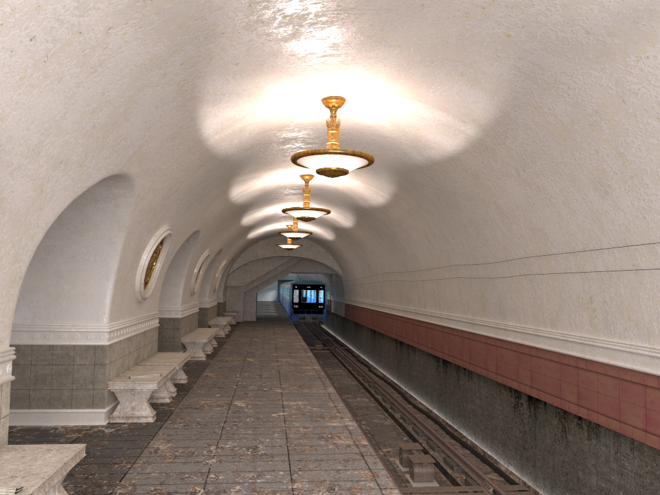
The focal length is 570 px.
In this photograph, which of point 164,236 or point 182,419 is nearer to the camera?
point 182,419

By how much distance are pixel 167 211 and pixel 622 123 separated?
237 inches

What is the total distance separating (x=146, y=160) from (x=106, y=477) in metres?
3.11

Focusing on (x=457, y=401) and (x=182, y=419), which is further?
(x=457, y=401)

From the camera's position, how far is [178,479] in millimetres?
5116

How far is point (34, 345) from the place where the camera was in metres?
7.02

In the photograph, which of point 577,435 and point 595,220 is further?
point 577,435

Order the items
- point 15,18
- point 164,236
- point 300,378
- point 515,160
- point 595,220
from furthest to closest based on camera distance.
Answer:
point 300,378, point 164,236, point 515,160, point 595,220, point 15,18

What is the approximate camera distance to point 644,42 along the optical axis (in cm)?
389

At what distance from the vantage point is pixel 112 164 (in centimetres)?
529

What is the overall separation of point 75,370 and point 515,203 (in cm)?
587

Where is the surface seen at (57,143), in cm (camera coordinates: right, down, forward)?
(-196, -75, 411)

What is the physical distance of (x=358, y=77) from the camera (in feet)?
20.3

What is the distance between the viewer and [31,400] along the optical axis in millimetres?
6969

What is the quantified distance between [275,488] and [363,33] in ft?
13.4

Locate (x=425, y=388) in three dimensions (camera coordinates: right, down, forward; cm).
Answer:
(224, 331, 1335)

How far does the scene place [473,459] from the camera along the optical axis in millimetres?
9260

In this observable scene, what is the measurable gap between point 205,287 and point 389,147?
11.9 meters

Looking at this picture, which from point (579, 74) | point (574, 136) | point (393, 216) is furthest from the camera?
point (393, 216)

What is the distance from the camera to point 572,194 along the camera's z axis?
600 centimetres

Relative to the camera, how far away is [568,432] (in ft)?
23.0

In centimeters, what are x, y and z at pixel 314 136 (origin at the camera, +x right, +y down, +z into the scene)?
(-24, -168, 868)

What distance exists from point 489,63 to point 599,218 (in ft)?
6.46
